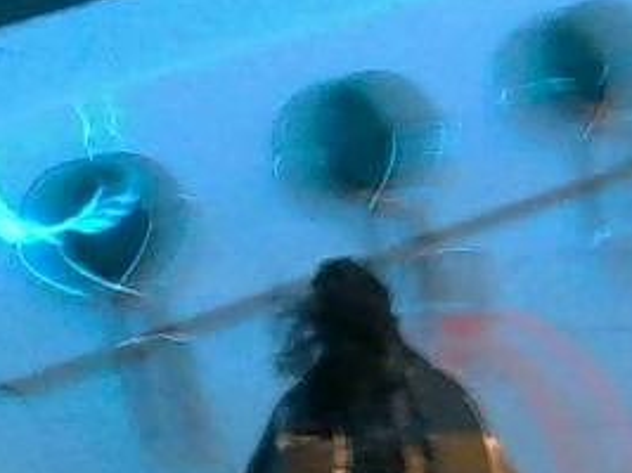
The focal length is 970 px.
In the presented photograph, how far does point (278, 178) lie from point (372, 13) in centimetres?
3.8

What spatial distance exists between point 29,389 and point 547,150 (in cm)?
10.8

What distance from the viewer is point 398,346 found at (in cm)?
10.0

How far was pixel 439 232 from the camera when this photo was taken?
0.601 feet

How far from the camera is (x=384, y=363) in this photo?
0.318 feet

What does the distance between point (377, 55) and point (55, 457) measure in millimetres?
94

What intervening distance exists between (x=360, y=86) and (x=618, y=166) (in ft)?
0.183

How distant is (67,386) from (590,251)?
104 mm

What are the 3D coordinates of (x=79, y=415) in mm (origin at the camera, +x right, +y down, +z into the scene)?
(-41, 31, 165)

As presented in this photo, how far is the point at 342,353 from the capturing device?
9.9 cm

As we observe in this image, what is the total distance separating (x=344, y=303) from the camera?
0.349ft

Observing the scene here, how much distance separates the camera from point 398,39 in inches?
7.32

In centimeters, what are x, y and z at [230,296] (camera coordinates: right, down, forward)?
(-1.5, 1.1, 17.0)

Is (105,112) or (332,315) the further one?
(105,112)

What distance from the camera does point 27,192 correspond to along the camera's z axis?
0.540 ft

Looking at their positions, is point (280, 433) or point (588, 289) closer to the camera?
point (280, 433)

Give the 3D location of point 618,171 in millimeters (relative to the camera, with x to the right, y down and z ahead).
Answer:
(60, -13, 198)

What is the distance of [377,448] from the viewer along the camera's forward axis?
0.086 m

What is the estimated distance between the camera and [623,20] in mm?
201
